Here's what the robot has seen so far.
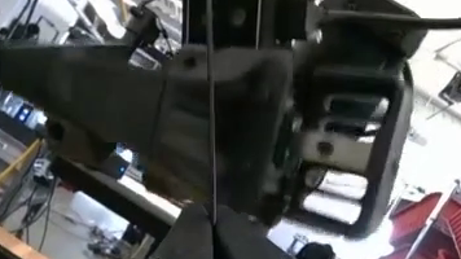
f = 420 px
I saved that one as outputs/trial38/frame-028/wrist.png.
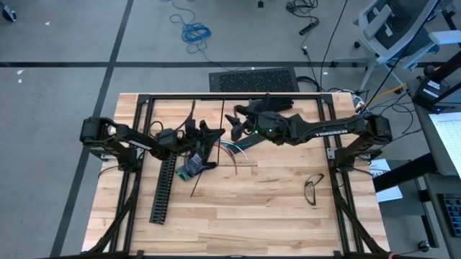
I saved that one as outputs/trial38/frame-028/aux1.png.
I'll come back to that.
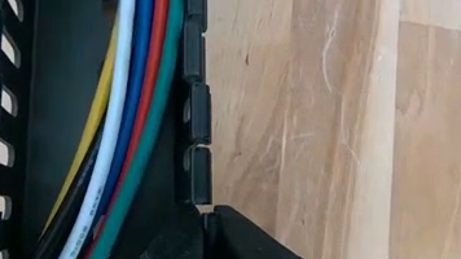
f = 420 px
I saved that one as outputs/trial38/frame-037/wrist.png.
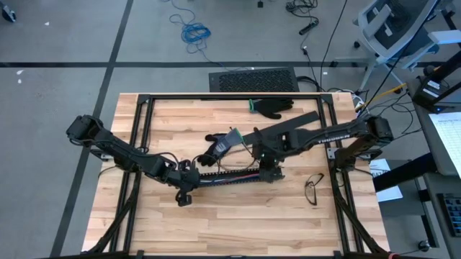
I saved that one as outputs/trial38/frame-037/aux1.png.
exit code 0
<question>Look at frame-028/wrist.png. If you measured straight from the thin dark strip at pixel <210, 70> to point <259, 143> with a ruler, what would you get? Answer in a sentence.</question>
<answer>A straight line from the thin dark strip at pixel <210, 70> to point <259, 143> would be 3.0 centimetres long.</answer>
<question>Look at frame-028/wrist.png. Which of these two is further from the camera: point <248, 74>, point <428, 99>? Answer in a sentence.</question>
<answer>Comparing how far point <248, 74> and point <428, 99> are from the camera, the farther is point <428, 99>.</answer>
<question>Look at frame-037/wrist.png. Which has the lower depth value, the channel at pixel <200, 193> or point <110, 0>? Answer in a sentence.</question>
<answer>In the depth comparison of the channel at pixel <200, 193> and point <110, 0>, the closer one is the channel at pixel <200, 193>.</answer>
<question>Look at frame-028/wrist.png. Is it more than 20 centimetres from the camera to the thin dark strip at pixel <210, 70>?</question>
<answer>Nope.</answer>
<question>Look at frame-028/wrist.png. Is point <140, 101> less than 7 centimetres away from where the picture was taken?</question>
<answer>Nope.</answer>
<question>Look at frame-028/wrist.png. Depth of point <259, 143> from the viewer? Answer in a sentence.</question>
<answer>The depth at point <259, 143> is 14.6 centimetres.</answer>
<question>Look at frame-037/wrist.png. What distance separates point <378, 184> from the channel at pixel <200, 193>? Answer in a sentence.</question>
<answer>The real-world distance between point <378, 184> and the channel at pixel <200, 193> is approximately 9.3 centimetres.</answer>
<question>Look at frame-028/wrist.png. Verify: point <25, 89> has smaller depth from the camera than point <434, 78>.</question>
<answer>Yep.</answer>
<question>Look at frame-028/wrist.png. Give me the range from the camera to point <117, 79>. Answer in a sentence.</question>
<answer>Relative to the camera, point <117, 79> sits at a depth of 14.2 centimetres.</answer>
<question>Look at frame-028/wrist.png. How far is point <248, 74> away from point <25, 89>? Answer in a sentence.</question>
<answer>Measured in 3D, the distance from point <248, 74> to point <25, 89> is 8.2 centimetres.</answer>
